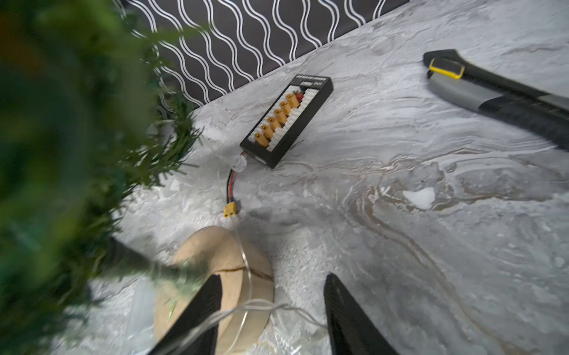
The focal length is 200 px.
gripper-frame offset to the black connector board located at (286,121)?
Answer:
0.5 in right, then 1.0 in up, then 8.5 in forward
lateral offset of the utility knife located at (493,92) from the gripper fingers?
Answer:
6.9 in right
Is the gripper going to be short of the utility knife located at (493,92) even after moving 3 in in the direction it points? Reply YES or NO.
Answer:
YES
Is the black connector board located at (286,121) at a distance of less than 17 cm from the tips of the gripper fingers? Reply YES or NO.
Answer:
NO
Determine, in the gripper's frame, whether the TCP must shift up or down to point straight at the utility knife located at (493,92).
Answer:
up
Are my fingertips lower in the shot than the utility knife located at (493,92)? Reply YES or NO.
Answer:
YES
